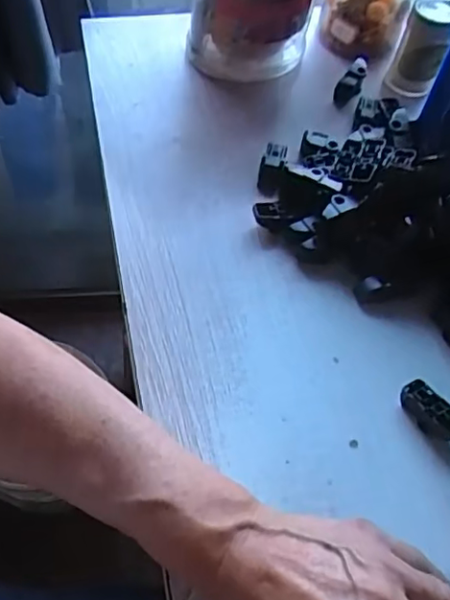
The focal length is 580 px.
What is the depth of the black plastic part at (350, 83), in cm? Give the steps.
Endpoints: (367, 63), (334, 105)
Actual span ≈ 5.2 cm
Span in the image = sqrt((367 - 334)^2 + (105 - 63)^2) = 53 px
Depth = focal length * actual span / span in the image = 580 * 5.2 / 53 = 56.9 cm
